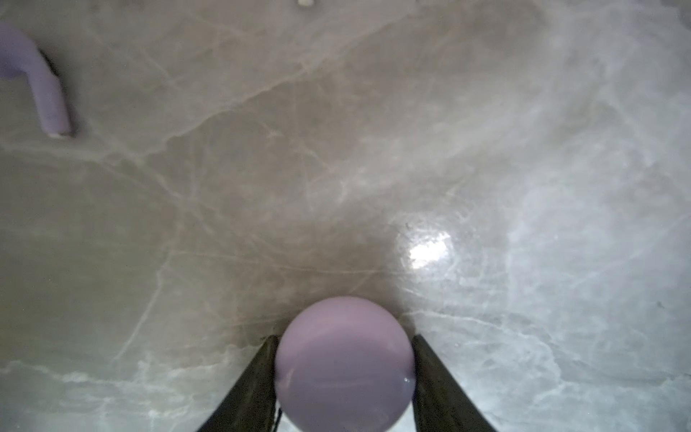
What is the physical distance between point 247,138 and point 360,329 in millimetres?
70

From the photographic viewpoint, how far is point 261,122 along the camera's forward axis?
0.081 meters

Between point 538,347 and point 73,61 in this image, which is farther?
point 538,347

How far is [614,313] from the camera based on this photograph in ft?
0.316

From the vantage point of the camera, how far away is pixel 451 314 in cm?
9.6

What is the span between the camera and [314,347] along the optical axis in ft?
0.250

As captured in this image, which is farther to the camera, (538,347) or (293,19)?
(538,347)

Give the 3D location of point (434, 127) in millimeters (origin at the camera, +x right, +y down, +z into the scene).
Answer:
(31, -27, 82)

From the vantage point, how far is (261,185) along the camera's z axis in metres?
0.085

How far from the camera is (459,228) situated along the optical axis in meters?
0.089

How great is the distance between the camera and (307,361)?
76 millimetres

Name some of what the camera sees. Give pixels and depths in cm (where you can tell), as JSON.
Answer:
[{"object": "round lavender charging case", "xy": [344, 365], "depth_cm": 7.6}, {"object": "earbud", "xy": [41, 85]}]

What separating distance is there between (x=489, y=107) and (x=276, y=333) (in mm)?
109

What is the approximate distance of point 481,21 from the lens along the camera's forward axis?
0.248 ft

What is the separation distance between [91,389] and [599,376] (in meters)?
0.214

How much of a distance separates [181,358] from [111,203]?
0.062m

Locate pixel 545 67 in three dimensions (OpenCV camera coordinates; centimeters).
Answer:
(6.5, -4.4, 7.8)
